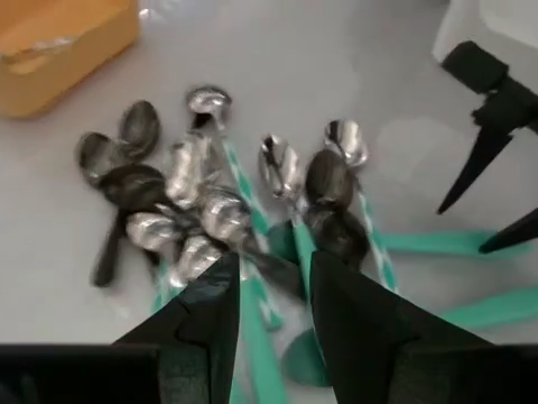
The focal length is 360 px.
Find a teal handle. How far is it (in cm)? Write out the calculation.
Position in the image: (526, 303)
Edges: (497, 295), (504, 323)
Size in the image = √((504 − 497)² + (323 − 295)²) = 29 px
Physical size ≈ 1.9 cm
Distance from the camera = focal length × physical size / size in the image = 360 × 1.9 / 29 = 23.6 cm
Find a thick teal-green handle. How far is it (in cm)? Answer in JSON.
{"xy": [267, 377], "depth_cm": 22.4}
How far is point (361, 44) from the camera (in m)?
0.401
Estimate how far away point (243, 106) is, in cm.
35.6
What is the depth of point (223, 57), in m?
0.390
